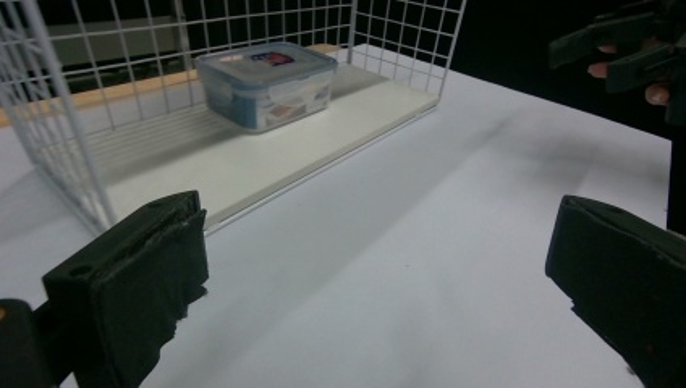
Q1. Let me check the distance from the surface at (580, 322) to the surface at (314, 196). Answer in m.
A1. 0.200 meters

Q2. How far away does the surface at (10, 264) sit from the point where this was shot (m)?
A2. 0.205 meters

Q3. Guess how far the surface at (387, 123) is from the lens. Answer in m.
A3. 0.378 meters

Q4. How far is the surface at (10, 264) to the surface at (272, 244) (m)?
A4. 0.152 meters

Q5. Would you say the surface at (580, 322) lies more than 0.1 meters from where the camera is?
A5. yep

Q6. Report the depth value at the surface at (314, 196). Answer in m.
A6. 0.288 meters

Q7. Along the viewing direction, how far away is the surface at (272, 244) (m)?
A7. 0.240 meters

